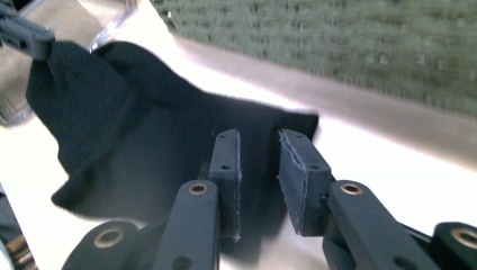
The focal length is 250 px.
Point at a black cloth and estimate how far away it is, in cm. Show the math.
Pixel: (134, 124)
Edge pixels: (128, 216), (181, 78)
Apparent size = sqrt((181 - 128)**2 + (216 - 78)**2) = 148 px
True size ~ 11.0 cm
Distance = focal length * true size / apparent size = 250 * 11.0 / 148 = 18.6 cm
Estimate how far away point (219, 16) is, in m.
0.170
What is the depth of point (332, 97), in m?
0.147
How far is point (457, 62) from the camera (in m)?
0.100
